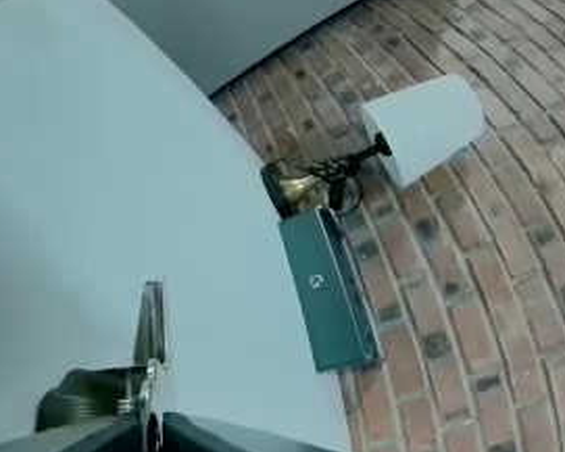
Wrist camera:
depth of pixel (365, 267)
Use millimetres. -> 613 mm or so.
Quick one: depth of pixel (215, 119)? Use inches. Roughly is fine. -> Close to 20 in.
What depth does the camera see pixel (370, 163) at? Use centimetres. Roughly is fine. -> The depth is 70 cm.
